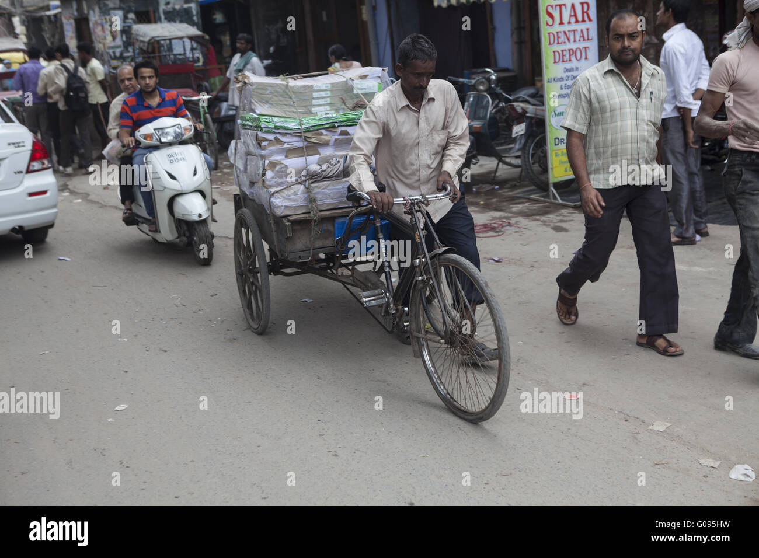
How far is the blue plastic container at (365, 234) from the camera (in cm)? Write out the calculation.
Edges: (334, 237), (389, 237)
Actual size ≈ 32.3 cm
Size in pixels = 389 - 334 = 55 px
Focal length ≈ 810 px
Distance from the camera = focal length * actual size / size in pixels = 810 * 32.3 / 55 = 475.7 cm
